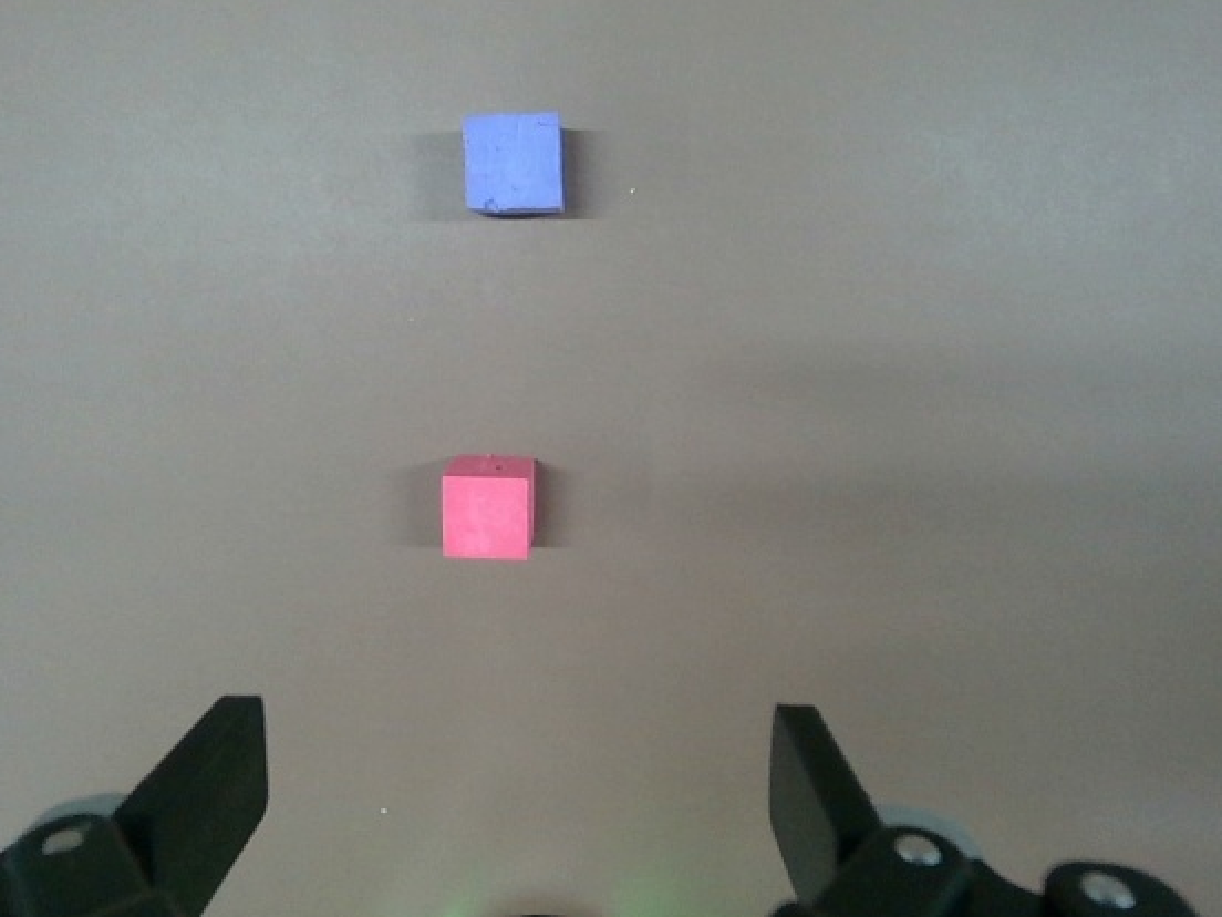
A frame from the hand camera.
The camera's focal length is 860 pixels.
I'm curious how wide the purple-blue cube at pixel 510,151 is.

About 6.1 centimetres across.

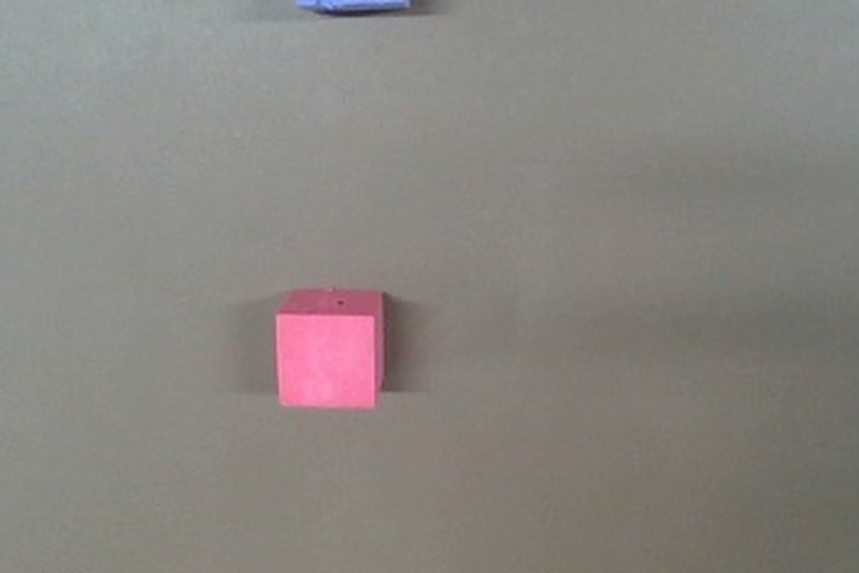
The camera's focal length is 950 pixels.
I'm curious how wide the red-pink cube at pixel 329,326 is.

About 6.4 centimetres across.

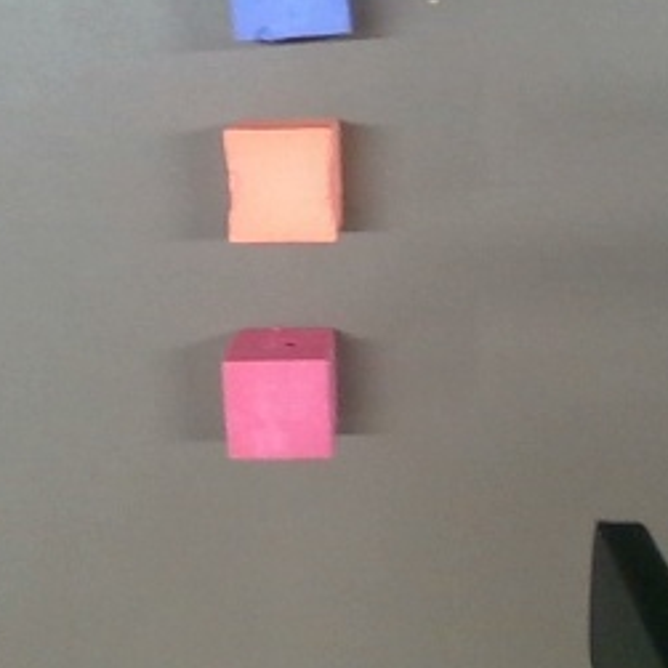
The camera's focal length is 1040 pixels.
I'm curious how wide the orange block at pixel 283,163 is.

About 6.0 centimetres across.

